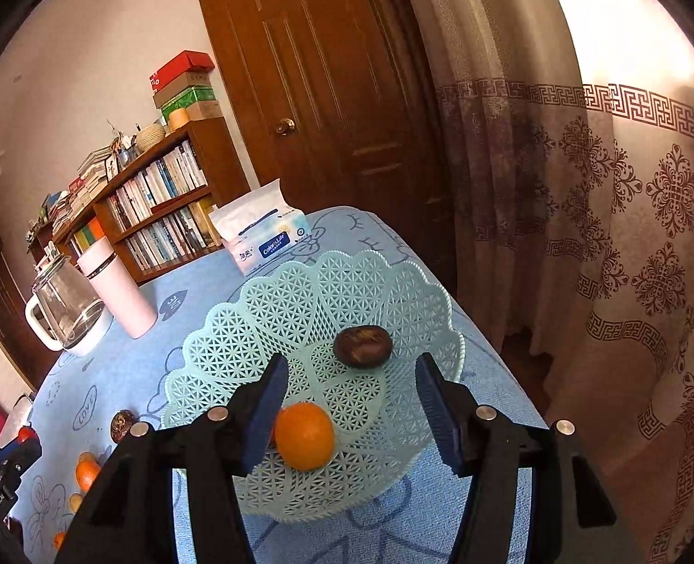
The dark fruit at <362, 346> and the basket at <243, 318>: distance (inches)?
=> 4.8
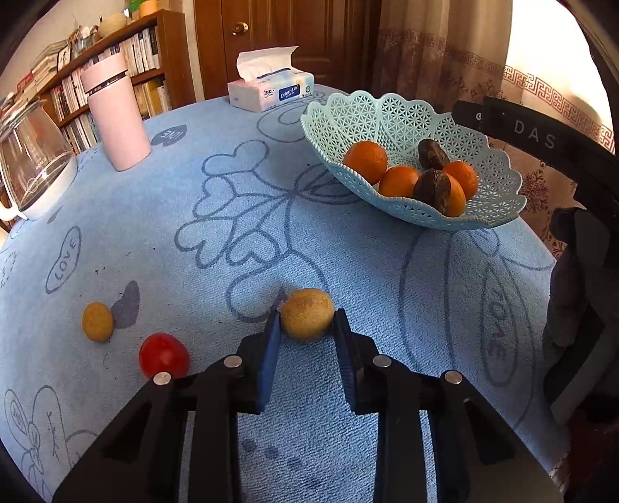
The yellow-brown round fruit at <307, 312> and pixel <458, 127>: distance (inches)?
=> 10.8
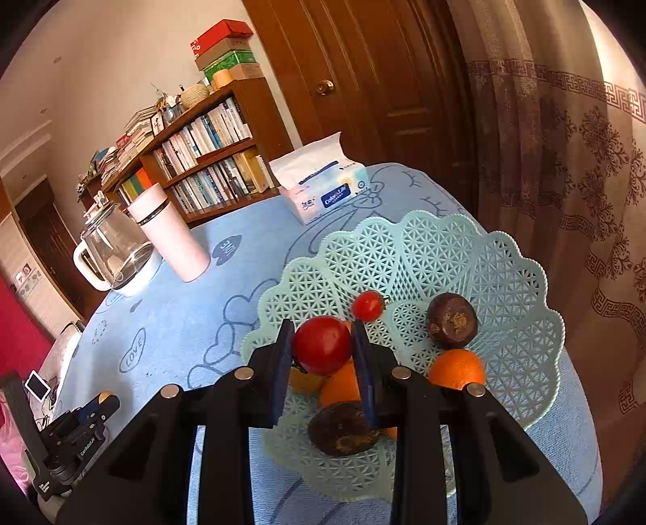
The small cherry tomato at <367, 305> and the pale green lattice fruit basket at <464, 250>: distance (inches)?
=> 3.7
